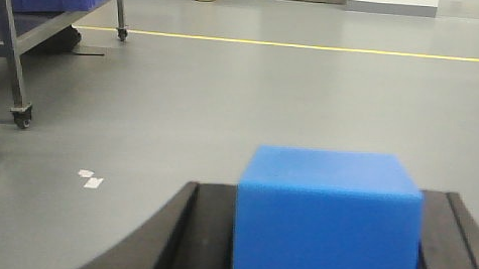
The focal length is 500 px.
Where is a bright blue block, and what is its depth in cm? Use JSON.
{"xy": [328, 221], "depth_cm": 8.8}
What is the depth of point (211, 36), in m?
3.64
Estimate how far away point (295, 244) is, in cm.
9.0
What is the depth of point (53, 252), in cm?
150.3
